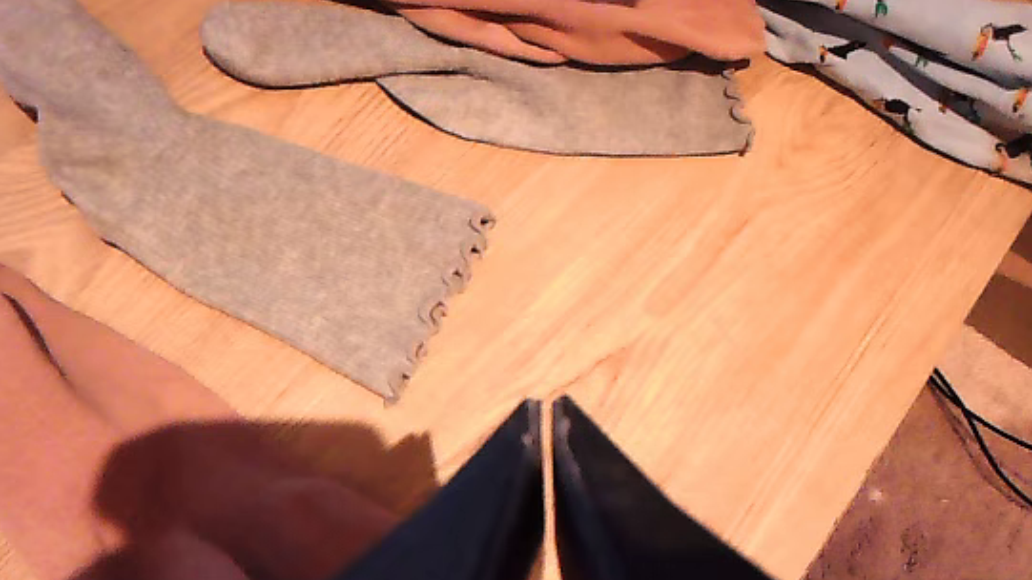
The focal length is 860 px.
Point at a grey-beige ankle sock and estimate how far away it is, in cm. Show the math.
Position in the image: (523, 94)
Opposite edges: (203, 39), (750, 134)
Apparent span = sqrt((750 - 203)**2 + (134 - 39)**2) = 555 px
Real span ~ 24.0 cm
Depth = focal length * real span / apparent span = 860 * 24.0 / 555 = 37.2 cm
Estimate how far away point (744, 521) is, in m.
0.309
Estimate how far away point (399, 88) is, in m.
0.374
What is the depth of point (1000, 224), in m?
0.392
